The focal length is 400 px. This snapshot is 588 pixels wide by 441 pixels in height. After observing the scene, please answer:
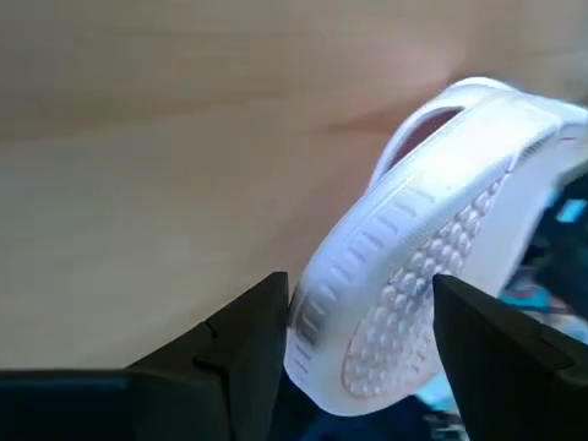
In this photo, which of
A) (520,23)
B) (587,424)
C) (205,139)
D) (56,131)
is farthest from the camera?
(520,23)

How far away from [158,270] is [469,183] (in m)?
0.100

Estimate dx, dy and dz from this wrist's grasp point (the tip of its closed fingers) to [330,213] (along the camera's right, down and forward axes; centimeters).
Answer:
(-0.4, -2.3, 6.8)

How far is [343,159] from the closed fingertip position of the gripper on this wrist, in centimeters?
6.5

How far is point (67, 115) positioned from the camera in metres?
0.089

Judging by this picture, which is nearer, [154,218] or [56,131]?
[56,131]

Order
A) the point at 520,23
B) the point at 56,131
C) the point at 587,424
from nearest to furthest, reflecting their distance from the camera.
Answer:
the point at 587,424, the point at 56,131, the point at 520,23

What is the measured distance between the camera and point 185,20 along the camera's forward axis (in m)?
0.090

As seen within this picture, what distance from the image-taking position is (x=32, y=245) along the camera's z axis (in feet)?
0.339

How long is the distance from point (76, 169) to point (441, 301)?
0.092 metres

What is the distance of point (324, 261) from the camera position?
0.333 ft

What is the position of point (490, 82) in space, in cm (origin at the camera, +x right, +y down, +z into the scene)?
(9.6, -6.7, 18.4)

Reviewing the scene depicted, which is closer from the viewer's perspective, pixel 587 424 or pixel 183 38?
pixel 587 424

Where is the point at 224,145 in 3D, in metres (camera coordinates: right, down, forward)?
(-0.020, -0.022, 0.118)

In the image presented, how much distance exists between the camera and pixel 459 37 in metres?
0.151

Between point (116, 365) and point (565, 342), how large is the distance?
0.483 ft

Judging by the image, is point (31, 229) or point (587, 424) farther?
point (31, 229)

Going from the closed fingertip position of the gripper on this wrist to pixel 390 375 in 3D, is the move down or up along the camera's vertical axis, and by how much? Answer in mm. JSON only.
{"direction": "down", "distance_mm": 33}

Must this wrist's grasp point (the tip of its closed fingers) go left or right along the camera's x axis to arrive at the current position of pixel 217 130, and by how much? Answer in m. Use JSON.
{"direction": "left", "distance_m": 0.042}

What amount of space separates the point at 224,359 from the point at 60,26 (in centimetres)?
6.9

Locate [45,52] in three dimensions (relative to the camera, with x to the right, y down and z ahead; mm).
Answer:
(-47, -32, 80)

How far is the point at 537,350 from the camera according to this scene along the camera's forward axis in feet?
0.198

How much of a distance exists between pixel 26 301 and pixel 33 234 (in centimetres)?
2.3

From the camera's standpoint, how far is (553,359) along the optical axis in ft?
0.189

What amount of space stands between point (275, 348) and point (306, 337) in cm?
1.6

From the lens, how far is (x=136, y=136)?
101 millimetres

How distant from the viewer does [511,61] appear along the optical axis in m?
0.186
